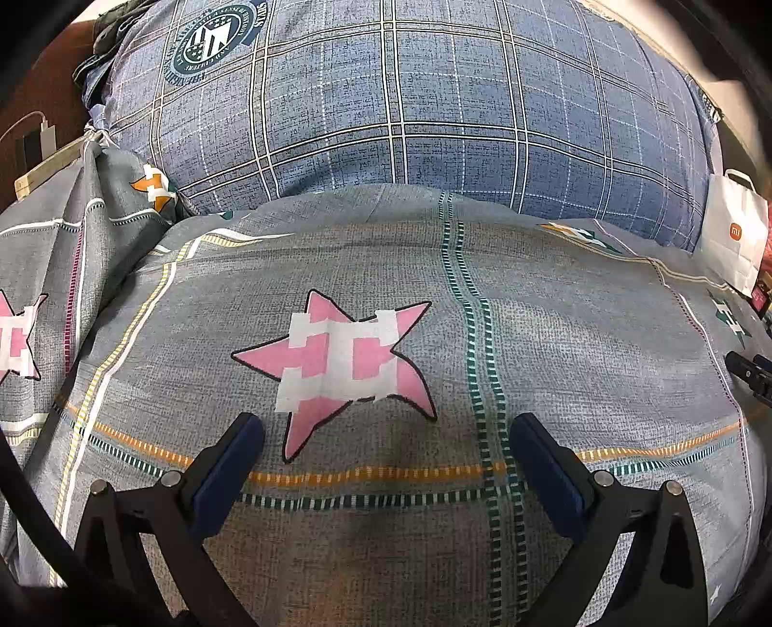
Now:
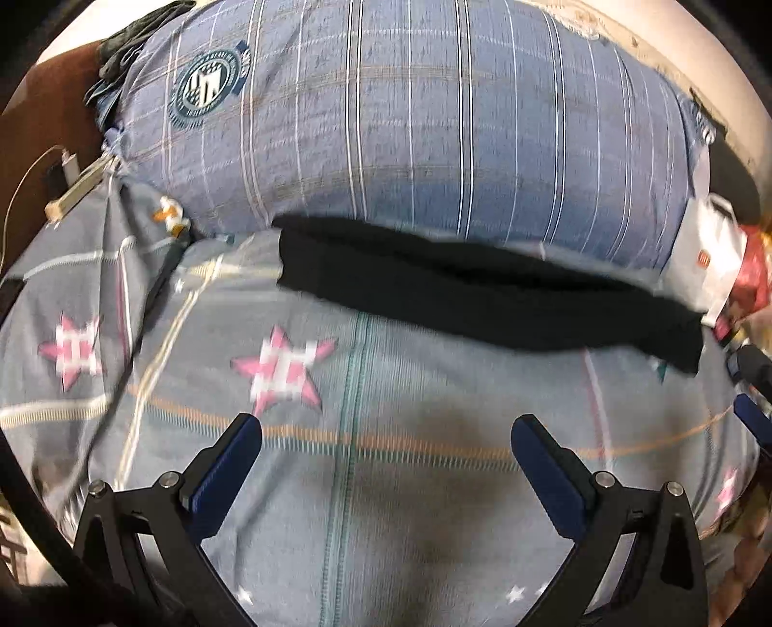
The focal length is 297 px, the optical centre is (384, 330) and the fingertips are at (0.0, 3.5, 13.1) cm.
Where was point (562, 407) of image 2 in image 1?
[705, 384]
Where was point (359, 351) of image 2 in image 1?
[472, 316]
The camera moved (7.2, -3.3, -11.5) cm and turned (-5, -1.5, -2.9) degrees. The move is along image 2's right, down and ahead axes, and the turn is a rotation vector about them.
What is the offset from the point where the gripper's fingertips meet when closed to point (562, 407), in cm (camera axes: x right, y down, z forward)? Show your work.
In image 1: (705, 384)
Lens distortion: too large to triangulate
Depth by eye ≈ 22.9 cm
Right of the camera ≈ 16.2 cm
Down from the camera ≈ 7.0 cm
From the fingertips = (right, down, depth) - fingertips = (16.2, 7.0, 22.9) - (0.0, 3.5, 13.1) = (16.2, 3.5, 9.8) cm
Is that point where the fingertips would close? no
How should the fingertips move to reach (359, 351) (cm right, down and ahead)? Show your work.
In image 1: (472, 316)
Lens distortion: small
With the camera's turn undone = (472, 316) rotated by (5, 1.5, 2.9) degrees = (482, 294)
Parallax in x = 482 - 359 = 123 px
Pixels from centre = 482 - 384 = 98 px
Depth = (focal length · move right - pixels from centre · move ahead) / parallax = (297 · 7.2 - 98 · (-11.5)) / 123 = (2138.4 - (-1127)) / 123 = 3265.4 / 123 = 26.5 cm
Right of the camera = (x - centre x) · depth / focal length = (359 - 384) · 26.5 / 297 = -2.2 cm
Down from the camera = (y - centre y) · depth / focal length = (351 - 330) · 26.5 / 297 = 1.9 cm
From the fingertips = (right, down, depth) - fingertips = (-2.2, 1.9, 26.5) - (0.0, 3.5, 13.1) = (-2.2, -1.6, 13.4) cm
Is that point where the fingertips would close? no
